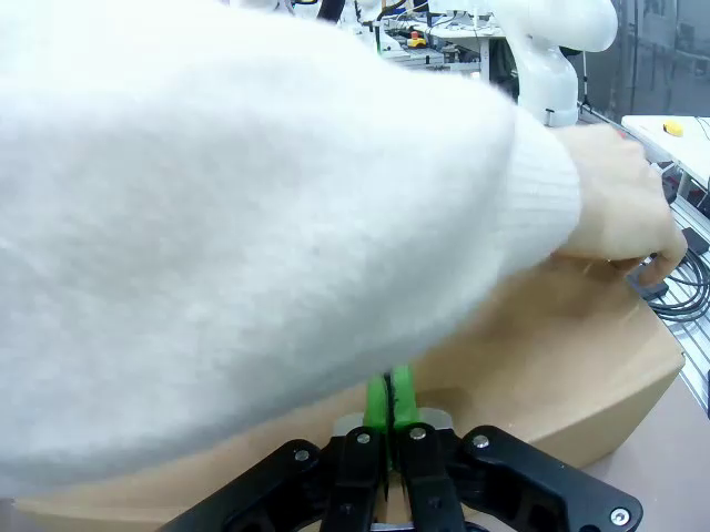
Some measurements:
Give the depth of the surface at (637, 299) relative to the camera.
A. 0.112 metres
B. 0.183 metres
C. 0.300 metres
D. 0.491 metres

B

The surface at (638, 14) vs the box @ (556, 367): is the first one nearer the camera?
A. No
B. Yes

A

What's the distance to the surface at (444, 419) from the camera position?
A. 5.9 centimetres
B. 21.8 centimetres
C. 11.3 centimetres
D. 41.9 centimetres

C

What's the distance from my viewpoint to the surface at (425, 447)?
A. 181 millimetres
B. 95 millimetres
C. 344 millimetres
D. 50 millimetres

B

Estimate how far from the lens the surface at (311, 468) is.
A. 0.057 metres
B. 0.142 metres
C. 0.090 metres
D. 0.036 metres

C

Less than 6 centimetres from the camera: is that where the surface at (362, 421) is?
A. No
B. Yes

A

